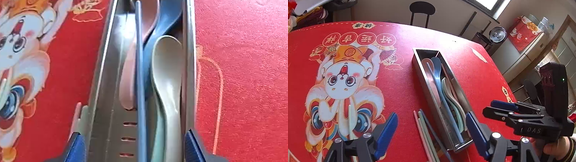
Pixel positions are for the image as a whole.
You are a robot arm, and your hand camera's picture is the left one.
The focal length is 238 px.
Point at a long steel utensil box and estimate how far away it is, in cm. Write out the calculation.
Location: (108, 95)
Edge pixels: (91, 90), (195, 99)
Apparent size = √((195 - 91)² + (99 - 90)²) = 104 px
Physical size ≈ 9.6 cm
Depth = focal length · physical size / apparent size = 238 · 9.6 / 104 = 22.0 cm
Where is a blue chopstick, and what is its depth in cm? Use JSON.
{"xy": [141, 118], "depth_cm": 22.5}
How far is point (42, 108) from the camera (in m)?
0.281
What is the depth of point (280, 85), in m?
0.211
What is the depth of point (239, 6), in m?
0.266
